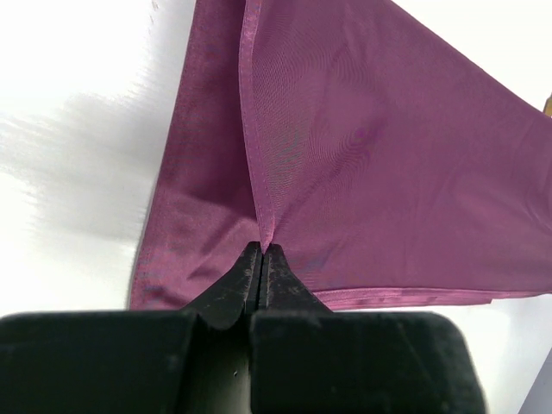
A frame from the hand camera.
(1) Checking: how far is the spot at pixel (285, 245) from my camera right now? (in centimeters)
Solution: 23.3 cm
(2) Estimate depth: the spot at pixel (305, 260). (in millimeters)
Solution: 246 mm
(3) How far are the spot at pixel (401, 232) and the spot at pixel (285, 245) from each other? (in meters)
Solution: 0.118 m
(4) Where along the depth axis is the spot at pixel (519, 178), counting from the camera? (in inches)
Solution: 14.6 in
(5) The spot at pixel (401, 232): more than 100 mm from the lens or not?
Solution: yes
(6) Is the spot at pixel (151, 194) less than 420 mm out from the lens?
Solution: yes
